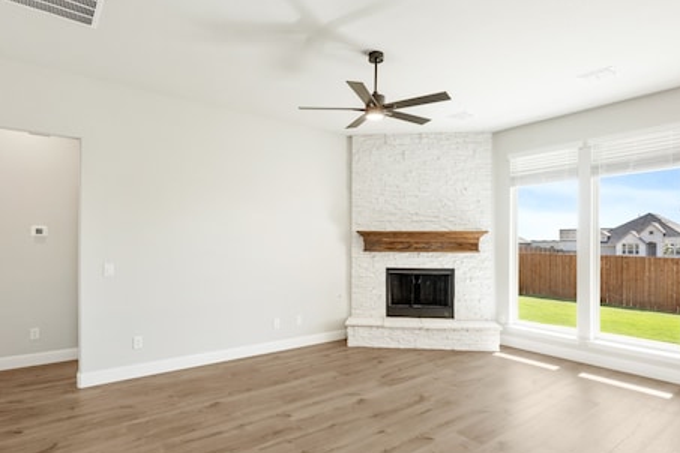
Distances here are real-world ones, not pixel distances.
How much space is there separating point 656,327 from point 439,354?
8.14 feet

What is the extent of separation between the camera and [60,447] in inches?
105

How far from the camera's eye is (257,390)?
369 cm

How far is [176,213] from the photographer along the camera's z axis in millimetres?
4390

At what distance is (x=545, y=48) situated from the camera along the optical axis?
3.21 metres

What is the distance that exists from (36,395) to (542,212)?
19.8 feet

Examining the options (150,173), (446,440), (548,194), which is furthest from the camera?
(548,194)

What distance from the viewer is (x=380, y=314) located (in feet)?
18.5

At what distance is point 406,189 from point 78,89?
4.03 meters

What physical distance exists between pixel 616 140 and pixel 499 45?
2312 millimetres

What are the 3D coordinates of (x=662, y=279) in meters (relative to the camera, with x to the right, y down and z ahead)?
(3.58, 0.60, 4.24)

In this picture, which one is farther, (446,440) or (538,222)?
(538,222)

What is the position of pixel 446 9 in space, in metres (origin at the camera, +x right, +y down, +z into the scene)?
(0.72, -1.46, 2.70)

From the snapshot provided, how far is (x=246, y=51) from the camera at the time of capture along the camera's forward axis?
3.35 metres

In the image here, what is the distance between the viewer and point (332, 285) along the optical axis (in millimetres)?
5648

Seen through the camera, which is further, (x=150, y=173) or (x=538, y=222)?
(x=538, y=222)

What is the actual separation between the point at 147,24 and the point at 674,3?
3607 mm

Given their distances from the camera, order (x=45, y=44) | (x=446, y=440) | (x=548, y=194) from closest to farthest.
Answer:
1. (x=446, y=440)
2. (x=45, y=44)
3. (x=548, y=194)

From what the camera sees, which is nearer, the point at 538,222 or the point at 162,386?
the point at 162,386

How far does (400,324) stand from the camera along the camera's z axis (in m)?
5.23

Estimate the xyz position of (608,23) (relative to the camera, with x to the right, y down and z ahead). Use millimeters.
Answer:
(1916, -1441, 2815)

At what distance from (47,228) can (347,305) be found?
3.87m

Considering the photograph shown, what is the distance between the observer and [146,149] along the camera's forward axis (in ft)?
13.9
